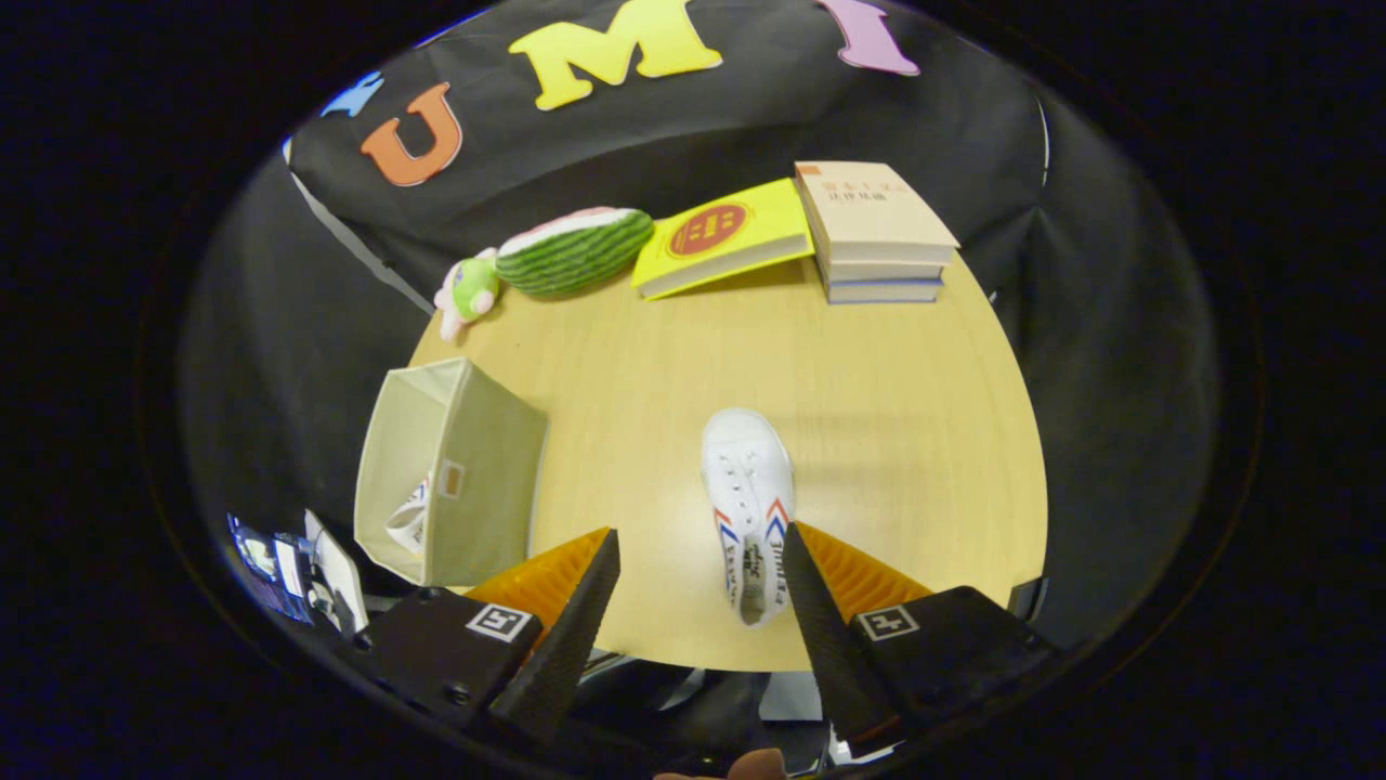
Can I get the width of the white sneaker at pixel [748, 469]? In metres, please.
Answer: 0.072 metres
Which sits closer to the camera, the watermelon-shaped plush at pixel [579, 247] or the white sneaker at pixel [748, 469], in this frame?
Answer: The white sneaker
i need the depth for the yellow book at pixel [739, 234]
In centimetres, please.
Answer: 41.3 centimetres
